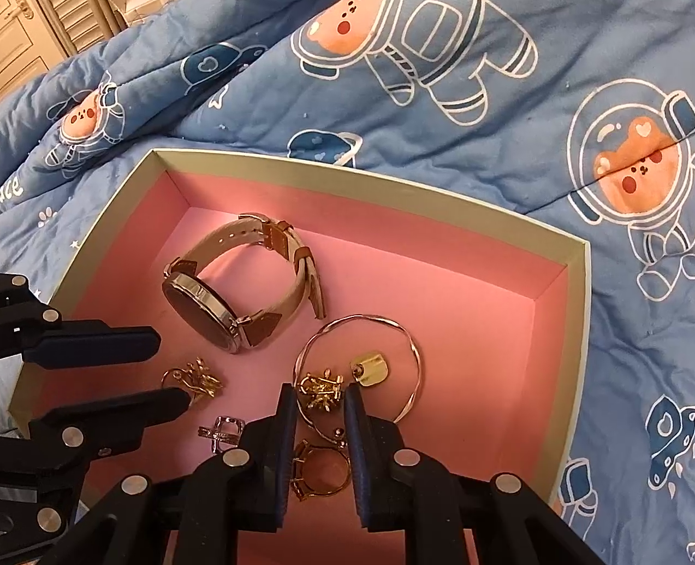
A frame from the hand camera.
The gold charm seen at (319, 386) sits 13 centimetres from the camera.
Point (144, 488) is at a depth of 6 centimetres.
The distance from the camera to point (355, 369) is 13 centimetres.
